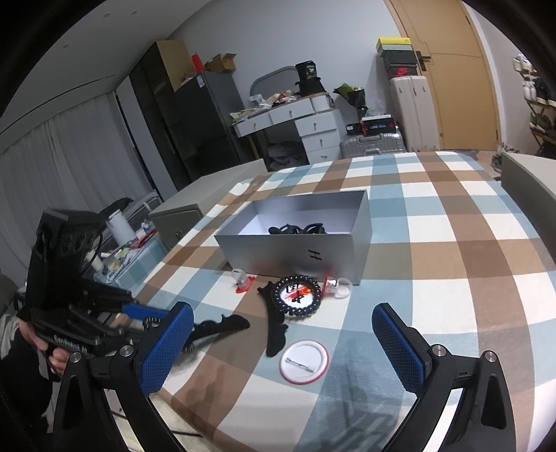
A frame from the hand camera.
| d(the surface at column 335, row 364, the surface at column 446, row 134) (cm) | 232.2 |
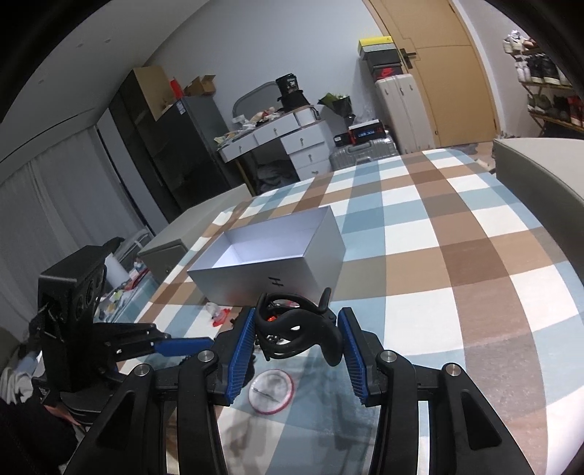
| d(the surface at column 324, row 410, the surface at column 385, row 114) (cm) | 189.8 |
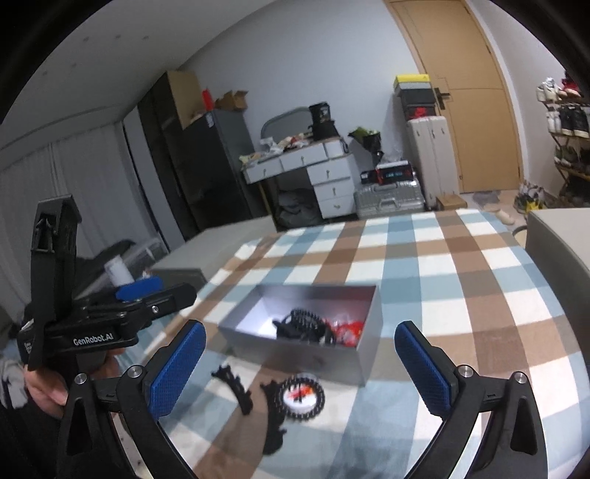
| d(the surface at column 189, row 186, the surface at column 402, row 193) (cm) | 220.2 |
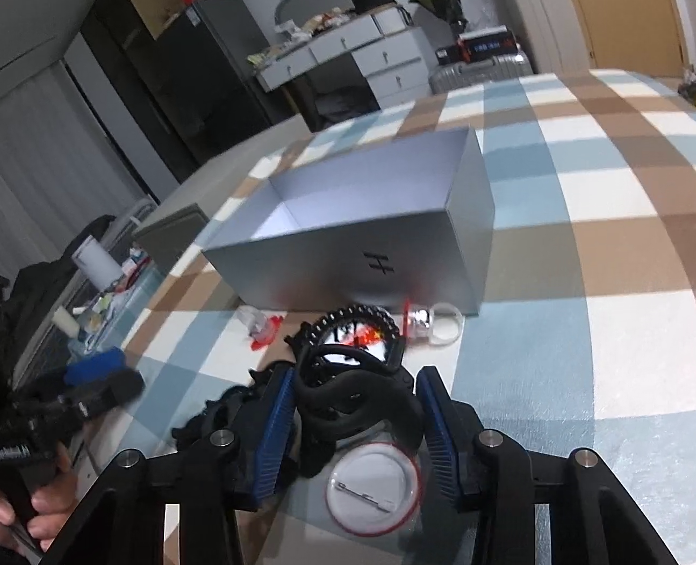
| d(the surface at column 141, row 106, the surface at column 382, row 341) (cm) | 300.1 |
